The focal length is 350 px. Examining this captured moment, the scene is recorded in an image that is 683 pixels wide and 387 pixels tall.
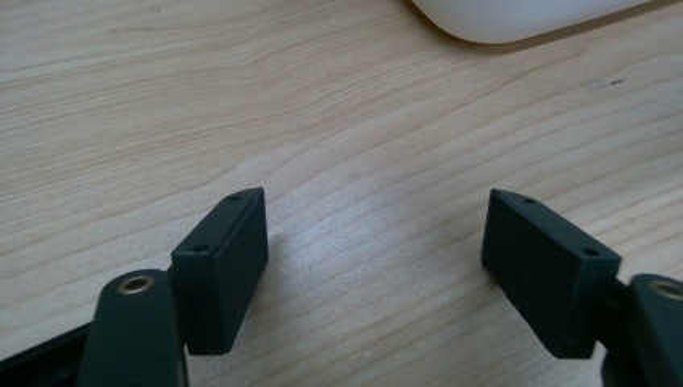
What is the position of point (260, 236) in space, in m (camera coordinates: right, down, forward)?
(-0.021, 0.011, 0.089)

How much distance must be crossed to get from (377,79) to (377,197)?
0.055m

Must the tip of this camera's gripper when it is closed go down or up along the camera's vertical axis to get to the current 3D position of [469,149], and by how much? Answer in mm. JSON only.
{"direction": "up", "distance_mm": 24}

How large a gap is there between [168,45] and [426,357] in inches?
6.21

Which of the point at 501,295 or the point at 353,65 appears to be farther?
the point at 353,65

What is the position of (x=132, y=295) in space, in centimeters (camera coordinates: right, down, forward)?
(-3.6, 1.8, 6.0)

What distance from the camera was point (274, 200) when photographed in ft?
0.386

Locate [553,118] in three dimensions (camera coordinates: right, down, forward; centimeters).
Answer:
(8.2, -2.9, 13.5)

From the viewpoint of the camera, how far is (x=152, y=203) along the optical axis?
117 mm

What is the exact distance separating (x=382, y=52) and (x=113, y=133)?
0.112 metres

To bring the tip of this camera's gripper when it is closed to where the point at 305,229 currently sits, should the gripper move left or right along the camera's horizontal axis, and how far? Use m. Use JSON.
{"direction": "left", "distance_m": 0.021}

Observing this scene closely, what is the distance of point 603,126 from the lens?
0.133 meters

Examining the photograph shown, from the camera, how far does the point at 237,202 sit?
0.085 metres

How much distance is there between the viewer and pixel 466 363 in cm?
9.4

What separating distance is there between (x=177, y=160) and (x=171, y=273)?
0.228 feet

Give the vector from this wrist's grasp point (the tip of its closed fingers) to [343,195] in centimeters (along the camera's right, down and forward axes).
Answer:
(-0.9, -0.7, 0.5)

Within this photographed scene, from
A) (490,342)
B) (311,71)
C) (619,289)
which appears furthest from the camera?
(311,71)

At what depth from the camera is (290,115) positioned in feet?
0.442

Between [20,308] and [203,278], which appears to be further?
[20,308]

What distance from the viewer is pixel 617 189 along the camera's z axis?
0.391 feet

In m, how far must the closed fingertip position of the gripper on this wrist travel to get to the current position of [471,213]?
0.033

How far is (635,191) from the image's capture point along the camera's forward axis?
119 millimetres

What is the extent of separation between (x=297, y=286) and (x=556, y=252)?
0.068m

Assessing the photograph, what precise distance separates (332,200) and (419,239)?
0.102ft

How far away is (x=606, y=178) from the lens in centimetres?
12.1

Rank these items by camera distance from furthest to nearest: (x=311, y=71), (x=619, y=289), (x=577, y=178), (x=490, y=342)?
(x=311, y=71) → (x=577, y=178) → (x=490, y=342) → (x=619, y=289)

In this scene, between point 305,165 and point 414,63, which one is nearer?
point 305,165
